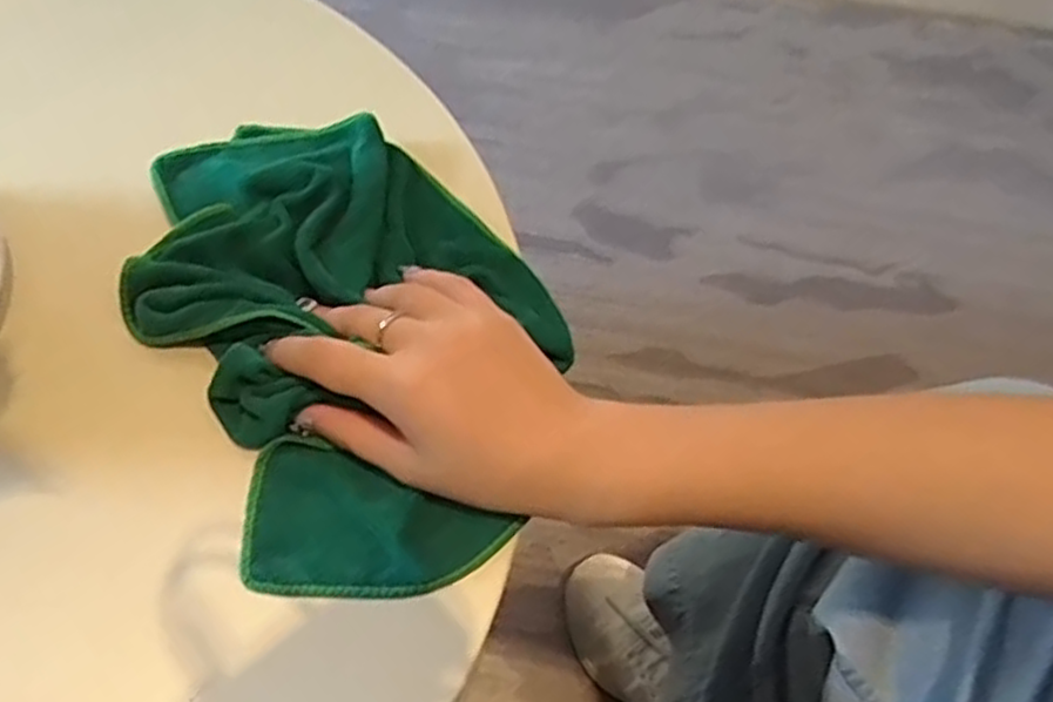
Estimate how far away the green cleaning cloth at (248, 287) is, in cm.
40.1
